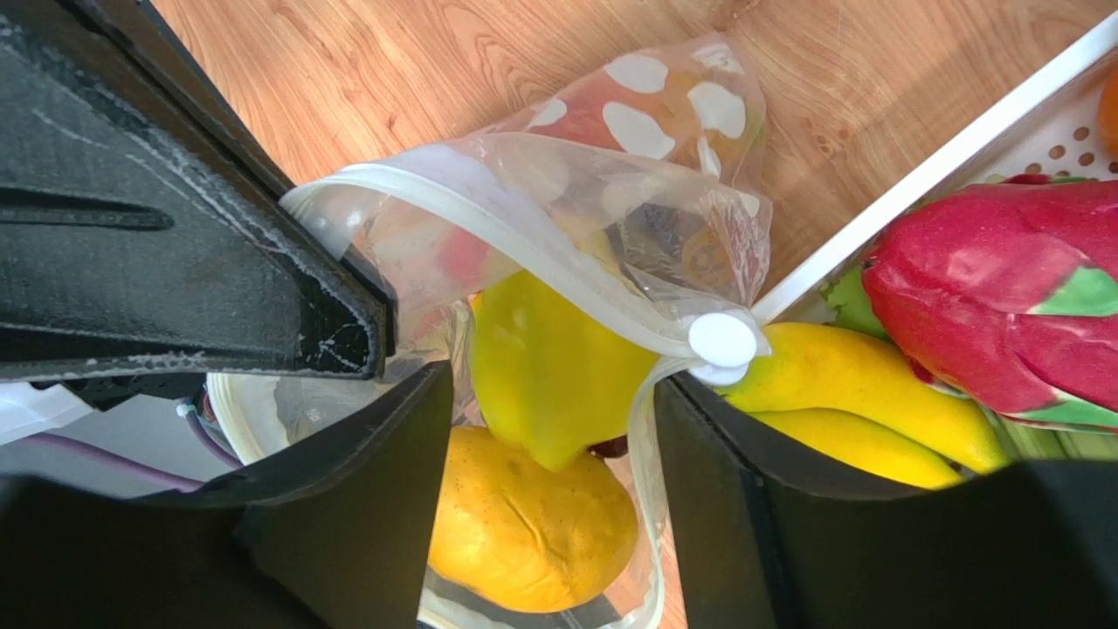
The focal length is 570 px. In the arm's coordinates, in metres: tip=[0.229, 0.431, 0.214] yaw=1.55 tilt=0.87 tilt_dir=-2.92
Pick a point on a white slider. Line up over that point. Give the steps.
White slider: at (722, 341)
Spot straight below the gripper: (643, 327)
Offset right in the image ≈ 0.044 m
Offset up in the image ≈ 0.011 m (as if seen from straight overhead; perspective puts the point's pixel below the landing spot)
Image right, in the arm's axes = (cos(yaw), sin(yaw)) = (cos(1.55), sin(1.55)) = (0.021, 1.000)
Image up, in the arm's axes = (-sin(yaw), cos(yaw)) = (-1.000, 0.021)
Move = offset right · image right + offset up · image up = 0.044 · (0.021, 1.000) + 0.011 · (-1.000, 0.021) = (-0.010, 0.044) m
New position = tip + move = (0.229, 0.431) + (-0.010, 0.044) = (0.219, 0.475) m
Length of the move = √((-0.010)² + 0.044²) = 0.045 m
Already lined up (within 0.02 m)? 0.045 ≥ 0.02, so no
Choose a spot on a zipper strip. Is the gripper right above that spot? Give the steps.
Zipper strip: at (522, 247)
Spot straight below the gripper: (643, 327)
Offset right in the image ≈ 0.009 m (as if seen from straight overhead; perspective puts the point's pixel left of the landing spot)
Offset up in the image ≈ 0.030 m
Image right, in the arm's axes = (cos(yaw), sin(yaw)) = (cos(1.55), sin(1.55)) = (0.021, 1.000)
Image up, in the arm's axes = (-sin(yaw), cos(yaw)) = (-1.000, 0.021)
Move = offset right · image right + offset up · image up = 0.009 · (0.021, 1.000) + 0.030 · (-1.000, 0.021) = (-0.030, 0.010) m
New position = tip + move = (0.229, 0.431) + (-0.030, 0.010) = (0.199, 0.441) m
Length of the move = √((-0.030)² + 0.010²) = 0.032 m
Lined up (within 0.02 m)? 0.032 ≥ 0.02, so no
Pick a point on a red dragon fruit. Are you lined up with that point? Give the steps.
Red dragon fruit: at (997, 295)
Spot straight below the gripper: (643, 327)
Offset right in the image ≈ 0.135 m
Offset up in the image ≈ 0.020 m
Image right, in the arm's axes = (cos(yaw), sin(yaw)) = (cos(1.55), sin(1.55)) = (0.021, 1.000)
Image up, in the arm's axes = (-sin(yaw), cos(yaw)) = (-1.000, 0.021)
Move = offset right · image right + offset up · image up = 0.135 · (0.021, 1.000) + 0.020 · (-1.000, 0.021) = (-0.017, 0.135) m
New position = tip + move = (0.229, 0.431) + (-0.017, 0.135) = (0.212, 0.566) m
Length of the move = √((-0.017)² + 0.135²) = 0.136 m
Lined up (within 0.02 m)? 0.136 ≥ 0.02, so no
